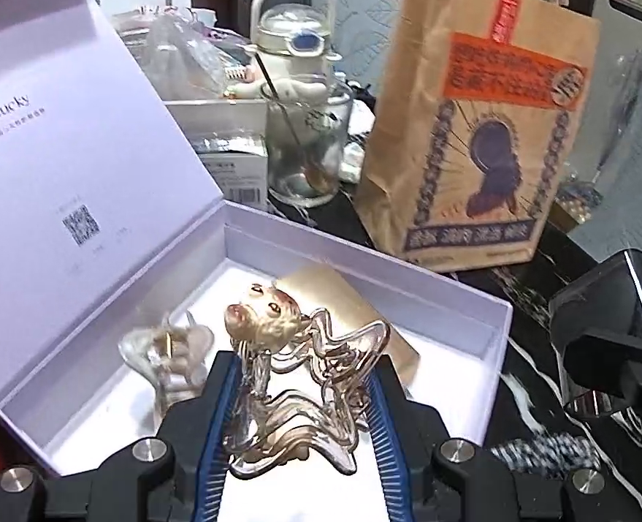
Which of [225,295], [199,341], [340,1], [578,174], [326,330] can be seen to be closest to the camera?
[326,330]

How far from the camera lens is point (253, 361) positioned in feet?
0.363

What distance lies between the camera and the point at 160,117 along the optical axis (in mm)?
299

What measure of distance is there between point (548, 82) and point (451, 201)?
0.392 feet

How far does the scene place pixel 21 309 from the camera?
0.666 feet

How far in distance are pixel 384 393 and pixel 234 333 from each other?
3.9 cm

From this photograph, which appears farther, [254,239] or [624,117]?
[624,117]

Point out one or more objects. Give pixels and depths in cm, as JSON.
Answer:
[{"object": "open lavender gift box", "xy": [490, 317], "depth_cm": 28.3}]

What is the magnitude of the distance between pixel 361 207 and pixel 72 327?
267 mm

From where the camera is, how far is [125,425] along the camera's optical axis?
0.793ft

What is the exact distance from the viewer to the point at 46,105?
0.232 m

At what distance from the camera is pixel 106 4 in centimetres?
72.5

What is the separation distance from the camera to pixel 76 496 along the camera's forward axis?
0.219ft

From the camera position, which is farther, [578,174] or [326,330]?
[578,174]

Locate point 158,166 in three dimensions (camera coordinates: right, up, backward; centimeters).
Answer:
(-11.2, 6.5, -29.1)

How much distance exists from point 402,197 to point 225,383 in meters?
0.253

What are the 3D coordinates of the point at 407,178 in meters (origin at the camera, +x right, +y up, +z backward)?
(0.063, 0.059, -0.315)

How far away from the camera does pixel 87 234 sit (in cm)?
24.2
